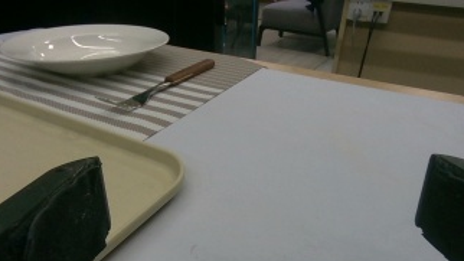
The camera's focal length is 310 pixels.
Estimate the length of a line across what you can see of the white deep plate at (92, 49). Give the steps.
Real span ≈ 18.8 cm
Opposite edges: (0, 49), (152, 49)
Span in the image = 152 - 0 = 152 px
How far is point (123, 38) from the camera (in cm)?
49.5
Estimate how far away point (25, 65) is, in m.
0.441
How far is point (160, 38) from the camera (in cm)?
46.1
